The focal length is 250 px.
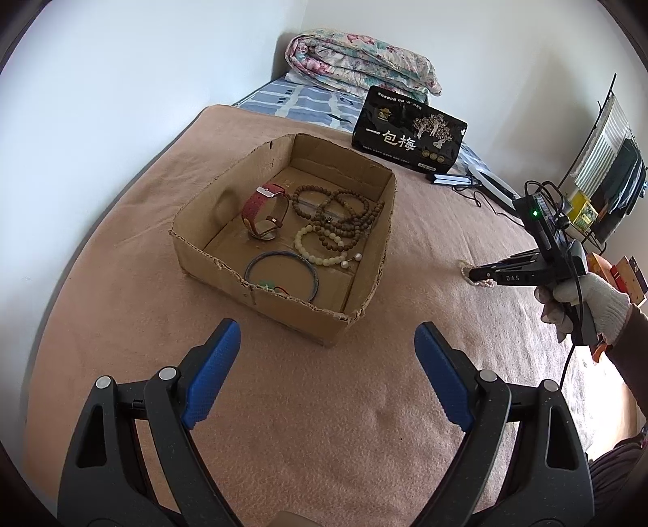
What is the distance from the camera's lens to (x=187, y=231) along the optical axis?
203 millimetres

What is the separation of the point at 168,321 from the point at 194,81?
18.13 inches

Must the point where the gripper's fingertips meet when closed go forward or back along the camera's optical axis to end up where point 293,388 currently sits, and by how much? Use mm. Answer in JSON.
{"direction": "forward", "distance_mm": 52}

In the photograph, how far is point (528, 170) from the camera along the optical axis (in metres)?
1.570

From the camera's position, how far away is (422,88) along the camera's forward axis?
919mm

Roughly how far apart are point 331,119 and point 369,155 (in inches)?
8.81

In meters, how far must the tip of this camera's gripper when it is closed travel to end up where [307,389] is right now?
0.094

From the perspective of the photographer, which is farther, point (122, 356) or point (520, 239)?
point (520, 239)

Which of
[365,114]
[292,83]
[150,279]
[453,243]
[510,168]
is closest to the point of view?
[150,279]

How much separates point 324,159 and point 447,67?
1.566 metres

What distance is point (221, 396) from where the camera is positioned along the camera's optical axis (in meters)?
0.162

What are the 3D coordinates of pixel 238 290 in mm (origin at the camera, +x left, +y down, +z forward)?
(66, 27, 182)

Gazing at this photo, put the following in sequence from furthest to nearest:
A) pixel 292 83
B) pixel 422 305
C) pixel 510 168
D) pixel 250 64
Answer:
pixel 510 168 → pixel 292 83 → pixel 250 64 → pixel 422 305

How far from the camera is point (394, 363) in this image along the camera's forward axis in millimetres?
217

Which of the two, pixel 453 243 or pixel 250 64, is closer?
pixel 453 243

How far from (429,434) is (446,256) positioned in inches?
9.87

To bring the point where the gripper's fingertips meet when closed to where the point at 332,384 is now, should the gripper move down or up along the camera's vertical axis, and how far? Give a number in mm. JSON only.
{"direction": "down", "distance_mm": 74}

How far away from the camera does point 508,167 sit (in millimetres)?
1602

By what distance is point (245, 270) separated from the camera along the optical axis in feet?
0.774

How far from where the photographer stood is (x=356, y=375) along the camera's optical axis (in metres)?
0.202

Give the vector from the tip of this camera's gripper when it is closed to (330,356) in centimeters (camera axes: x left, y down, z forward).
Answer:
(-0.5, 5.5, 7.8)

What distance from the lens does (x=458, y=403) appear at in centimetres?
6.5

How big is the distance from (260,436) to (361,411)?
0.285 feet

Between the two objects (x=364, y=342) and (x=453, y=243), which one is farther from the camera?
(x=453, y=243)

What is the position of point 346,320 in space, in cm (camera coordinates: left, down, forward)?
(-1.5, 4.4, 16.7)

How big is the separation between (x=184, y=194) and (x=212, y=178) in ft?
0.170

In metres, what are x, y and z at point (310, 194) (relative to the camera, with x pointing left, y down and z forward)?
(0.019, -0.084, 0.338)
